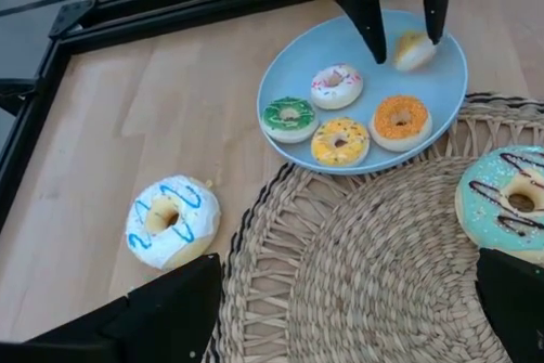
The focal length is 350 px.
Input: how far ahead of the gripper tips is the teal-iced donut at pixel (522,201) along its axis
Output: About 0.13 m.
Input: State whether the teal-iced donut at pixel (522,201) appears left or right of the gripper.
Output: Right.
Input: Along the gripper's pointing direction, would the small yellow donut at pixel (409,49) lie beyond a 0.5 m advance? (yes/no)
Output: No.
Input: how much to move the arm left or right and up or down so it lines up with the small yellow donut at pixel (409,49)
Output: Right 0.07 m, up 0.07 m.
